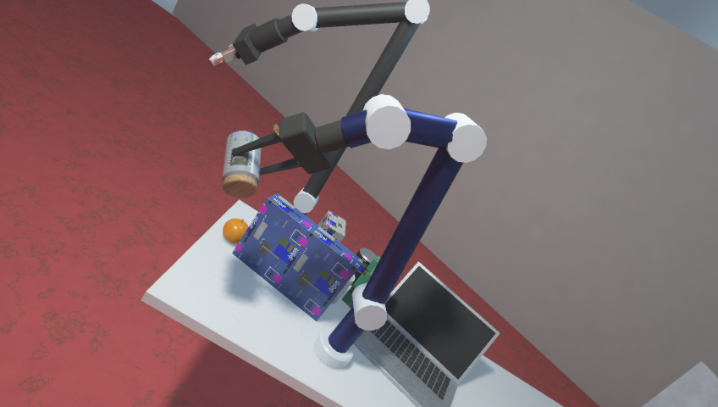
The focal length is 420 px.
[request] Is the laptop seen at (427, 339) nearer to the camera than the jar seen at (241, 166), or the other way round?
[reply] the jar
[request] Is the surface at (215, 210) nearer to the camera than the surface at (383, 331), or the other way round?
[reply] the surface at (383, 331)
[request] Is the box seen at (296, 256) nearer to the camera than the surface at (135, 231), or the other way round?
[reply] the box seen at (296, 256)
[request] Is the surface at (398, 247) nearer to the camera than the surface at (274, 259), or the other way round?
[reply] the surface at (398, 247)
